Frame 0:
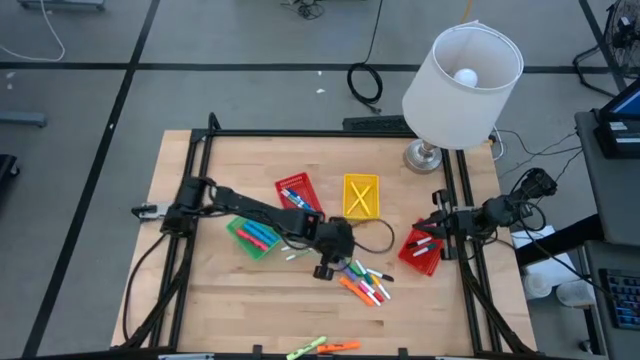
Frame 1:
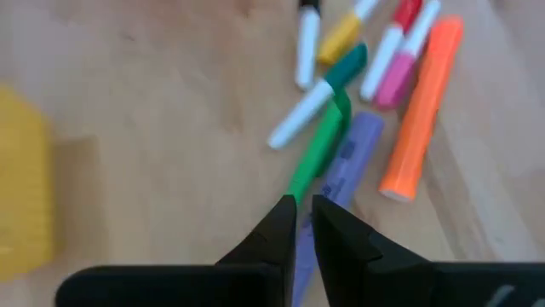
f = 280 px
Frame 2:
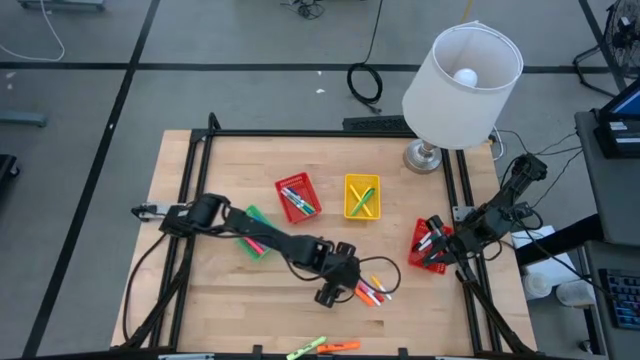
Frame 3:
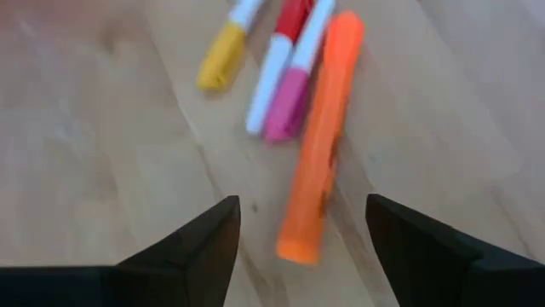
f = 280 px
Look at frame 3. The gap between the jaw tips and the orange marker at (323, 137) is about 3 centimeters.
